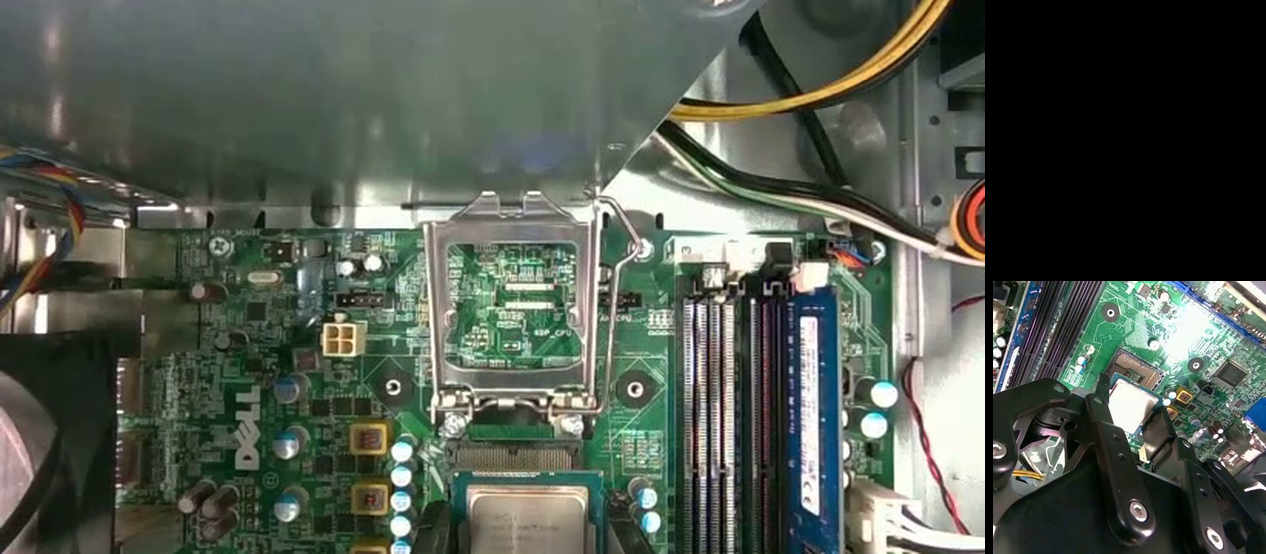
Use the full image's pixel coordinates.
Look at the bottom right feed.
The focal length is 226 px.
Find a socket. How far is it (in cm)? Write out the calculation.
Position in the image: (1136, 367)
Endpoints: (1110, 358), (1157, 385)
Size in the image = √((1157 − 1110)² + (385 − 358)²) = 54 px
Real size ≈ 4.2 cm
Distance = focal length × real size ÷ size in the image = 226 × 4.2 ÷ 54 = 17.6 cm
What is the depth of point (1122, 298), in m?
0.147
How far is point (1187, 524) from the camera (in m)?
0.073
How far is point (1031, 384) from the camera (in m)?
0.099
